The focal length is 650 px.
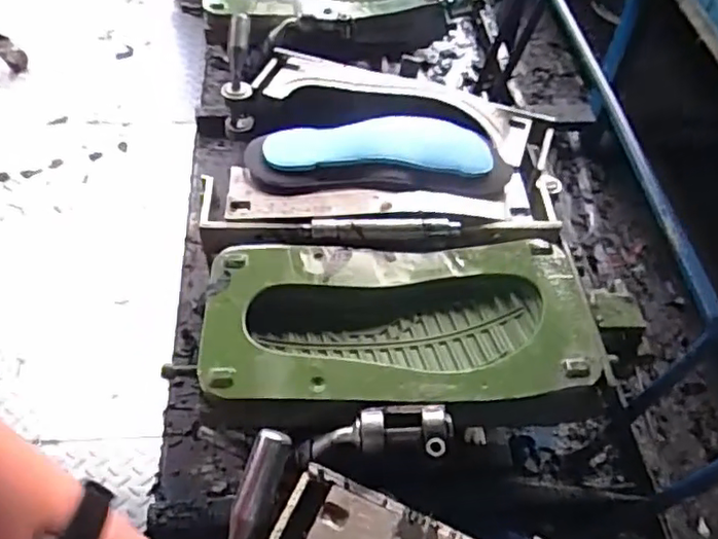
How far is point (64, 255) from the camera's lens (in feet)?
5.514

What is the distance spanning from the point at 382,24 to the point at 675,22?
3.444ft

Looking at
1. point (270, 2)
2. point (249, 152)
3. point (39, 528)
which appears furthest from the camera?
point (270, 2)

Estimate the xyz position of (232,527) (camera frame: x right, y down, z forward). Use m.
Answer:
(-0.088, 0.180, 0.455)

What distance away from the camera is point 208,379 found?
537 mm

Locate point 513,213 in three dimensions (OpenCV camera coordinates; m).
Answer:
(0.165, -0.060, 0.696)

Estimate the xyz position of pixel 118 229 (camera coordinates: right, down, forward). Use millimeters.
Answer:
(-637, -105, 1729)

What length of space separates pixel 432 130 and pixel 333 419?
340 mm

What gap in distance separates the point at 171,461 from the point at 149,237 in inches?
45.04

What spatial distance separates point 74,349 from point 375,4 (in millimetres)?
1075

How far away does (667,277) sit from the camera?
170.5 centimetres

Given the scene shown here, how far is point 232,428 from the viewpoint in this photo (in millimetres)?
565

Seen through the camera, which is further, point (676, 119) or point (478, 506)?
point (676, 119)

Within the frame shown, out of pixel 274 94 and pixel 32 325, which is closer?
pixel 274 94

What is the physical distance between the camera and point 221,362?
54.5 cm

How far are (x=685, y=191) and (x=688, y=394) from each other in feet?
2.433

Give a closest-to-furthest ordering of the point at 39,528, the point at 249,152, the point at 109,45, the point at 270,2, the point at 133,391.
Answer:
1. the point at 39,528
2. the point at 249,152
3. the point at 270,2
4. the point at 133,391
5. the point at 109,45

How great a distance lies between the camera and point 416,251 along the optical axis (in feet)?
2.116

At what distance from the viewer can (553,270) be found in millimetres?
620

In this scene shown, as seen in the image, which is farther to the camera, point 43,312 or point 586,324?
point 43,312

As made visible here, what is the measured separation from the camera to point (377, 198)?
674 millimetres

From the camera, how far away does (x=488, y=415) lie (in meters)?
0.562

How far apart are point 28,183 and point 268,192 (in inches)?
53.96
